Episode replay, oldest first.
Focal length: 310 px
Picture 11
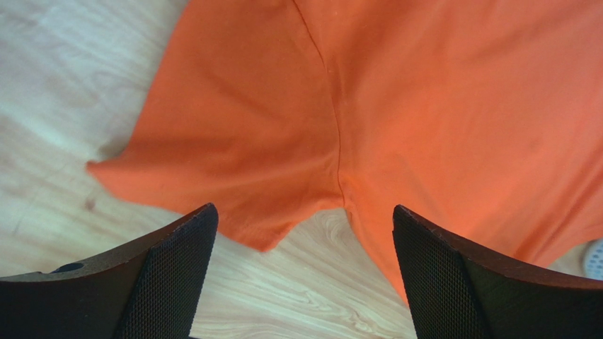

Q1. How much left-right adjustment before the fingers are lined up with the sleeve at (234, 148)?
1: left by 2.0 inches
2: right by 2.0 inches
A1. 1

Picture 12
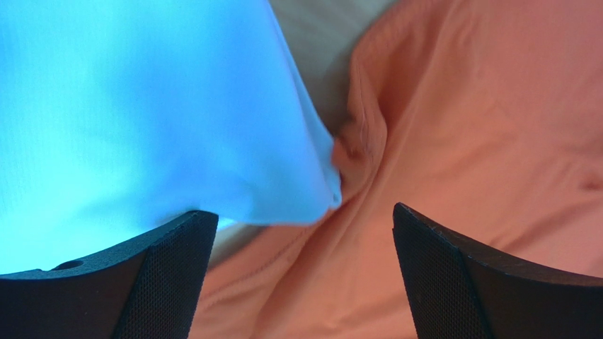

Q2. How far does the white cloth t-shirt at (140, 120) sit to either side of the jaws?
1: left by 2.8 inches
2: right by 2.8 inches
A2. 1

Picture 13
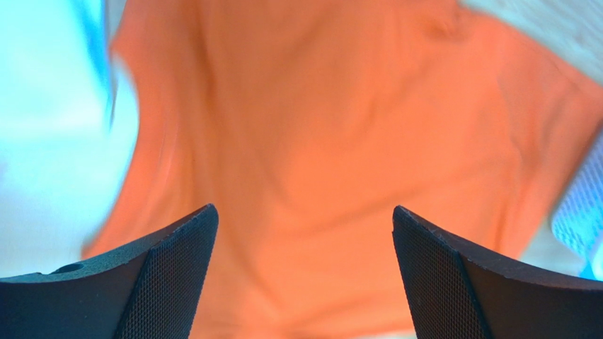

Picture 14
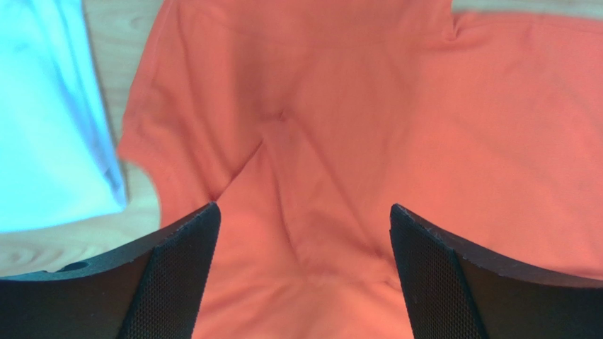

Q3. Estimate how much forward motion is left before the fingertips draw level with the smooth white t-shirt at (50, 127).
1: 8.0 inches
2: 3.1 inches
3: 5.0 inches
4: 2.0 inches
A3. 2

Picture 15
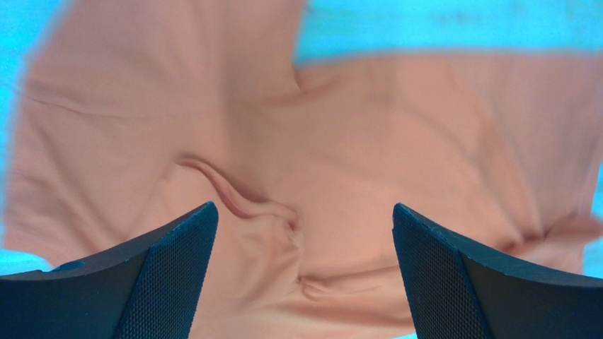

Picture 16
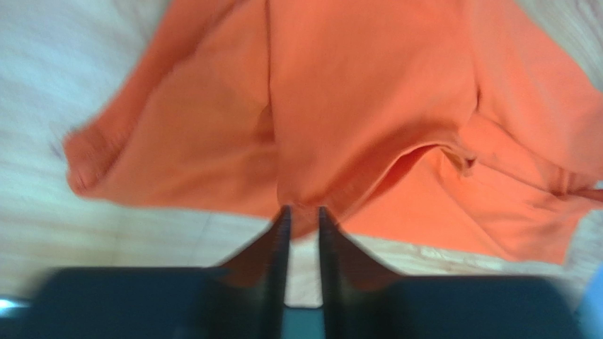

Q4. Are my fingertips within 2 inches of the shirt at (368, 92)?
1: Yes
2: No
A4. 2

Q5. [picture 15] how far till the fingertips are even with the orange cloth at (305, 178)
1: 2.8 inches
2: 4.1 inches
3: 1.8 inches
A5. 2

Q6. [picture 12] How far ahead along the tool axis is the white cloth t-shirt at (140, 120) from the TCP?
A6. 0.8 inches

